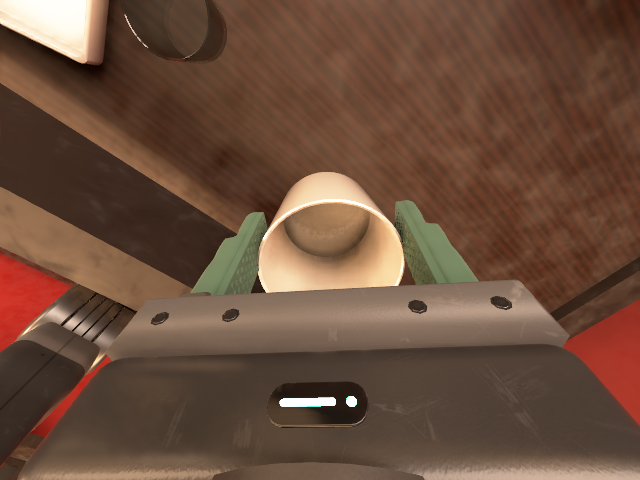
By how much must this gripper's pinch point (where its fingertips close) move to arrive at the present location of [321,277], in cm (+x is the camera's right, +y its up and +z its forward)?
(-0.5, -3.9, 3.2)

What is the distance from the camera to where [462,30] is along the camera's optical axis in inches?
12.48

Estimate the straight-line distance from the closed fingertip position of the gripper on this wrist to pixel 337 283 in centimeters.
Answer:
5.1

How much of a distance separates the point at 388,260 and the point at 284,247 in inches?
2.96

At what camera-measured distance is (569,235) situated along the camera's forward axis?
0.452 metres

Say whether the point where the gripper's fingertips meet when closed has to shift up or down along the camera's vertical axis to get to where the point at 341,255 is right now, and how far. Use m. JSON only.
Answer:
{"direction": "down", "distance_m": 0.024}

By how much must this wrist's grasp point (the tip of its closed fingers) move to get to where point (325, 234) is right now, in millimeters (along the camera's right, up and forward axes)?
(-2, -7, 45)

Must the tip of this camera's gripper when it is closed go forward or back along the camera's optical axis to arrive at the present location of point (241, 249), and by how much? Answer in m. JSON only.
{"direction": "back", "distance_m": 0.037}

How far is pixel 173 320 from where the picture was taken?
7.4cm

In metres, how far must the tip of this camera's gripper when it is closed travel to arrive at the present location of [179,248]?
0.195

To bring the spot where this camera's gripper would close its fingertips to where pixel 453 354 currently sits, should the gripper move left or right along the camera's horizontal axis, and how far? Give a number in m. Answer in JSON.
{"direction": "right", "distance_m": 0.022}

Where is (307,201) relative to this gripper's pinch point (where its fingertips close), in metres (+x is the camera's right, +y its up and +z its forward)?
(-0.012, 0.007, -0.035)

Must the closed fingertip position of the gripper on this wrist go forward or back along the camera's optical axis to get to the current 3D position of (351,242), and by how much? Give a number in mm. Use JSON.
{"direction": "forward", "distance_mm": 49}

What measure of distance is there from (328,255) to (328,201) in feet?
0.319

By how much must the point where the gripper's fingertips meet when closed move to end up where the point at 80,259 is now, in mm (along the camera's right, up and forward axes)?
(-220, -29, 73)

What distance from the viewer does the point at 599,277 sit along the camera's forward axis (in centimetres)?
49.5

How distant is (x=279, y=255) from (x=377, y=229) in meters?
0.070

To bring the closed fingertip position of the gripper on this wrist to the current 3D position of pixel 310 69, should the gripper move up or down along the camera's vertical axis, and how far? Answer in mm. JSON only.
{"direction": "up", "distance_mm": 202}

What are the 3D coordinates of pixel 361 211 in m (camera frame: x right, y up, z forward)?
(0.031, 0.021, 0.200)

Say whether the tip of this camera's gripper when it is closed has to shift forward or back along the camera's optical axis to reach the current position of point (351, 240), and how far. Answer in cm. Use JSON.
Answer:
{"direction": "forward", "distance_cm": 4.8}
